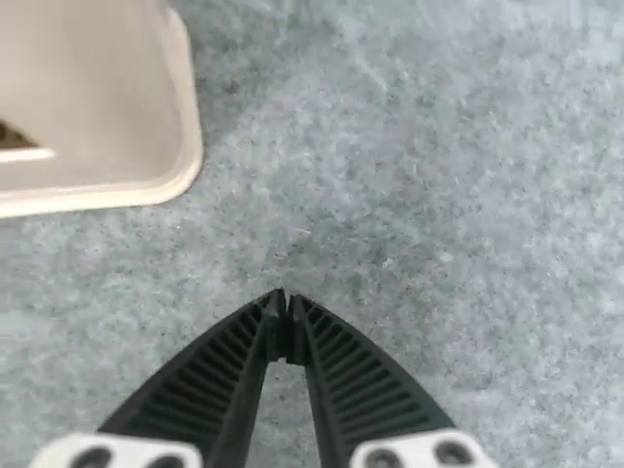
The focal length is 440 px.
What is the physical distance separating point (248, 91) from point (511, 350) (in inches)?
5.12

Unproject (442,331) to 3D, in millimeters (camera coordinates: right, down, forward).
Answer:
(47, 36, 155)

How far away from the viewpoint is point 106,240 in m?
0.142

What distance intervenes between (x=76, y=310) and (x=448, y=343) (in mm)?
123

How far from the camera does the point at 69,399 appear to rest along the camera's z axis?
135mm

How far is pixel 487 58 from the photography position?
0.167 m

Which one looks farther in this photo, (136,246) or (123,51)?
(136,246)

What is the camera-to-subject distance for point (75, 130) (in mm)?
82

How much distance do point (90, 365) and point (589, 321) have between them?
0.568ft

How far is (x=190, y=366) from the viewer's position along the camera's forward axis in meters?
0.094

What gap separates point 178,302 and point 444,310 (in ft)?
0.297

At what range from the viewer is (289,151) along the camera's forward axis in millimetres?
153

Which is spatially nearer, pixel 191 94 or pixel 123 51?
pixel 123 51

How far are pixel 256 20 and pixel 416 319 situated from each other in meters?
0.118

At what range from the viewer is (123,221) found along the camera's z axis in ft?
0.470

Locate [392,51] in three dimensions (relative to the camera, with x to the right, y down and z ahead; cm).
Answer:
(3.1, -6.4, 16.1)

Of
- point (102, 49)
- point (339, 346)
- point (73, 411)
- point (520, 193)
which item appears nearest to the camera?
point (102, 49)

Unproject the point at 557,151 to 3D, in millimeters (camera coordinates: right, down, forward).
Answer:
(94, -29, 168)

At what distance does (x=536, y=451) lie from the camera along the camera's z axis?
156 mm

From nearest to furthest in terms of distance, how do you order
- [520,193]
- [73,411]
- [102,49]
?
1. [102,49]
2. [73,411]
3. [520,193]

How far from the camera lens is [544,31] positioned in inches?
6.72

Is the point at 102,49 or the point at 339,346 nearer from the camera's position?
the point at 102,49

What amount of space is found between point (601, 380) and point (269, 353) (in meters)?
0.129
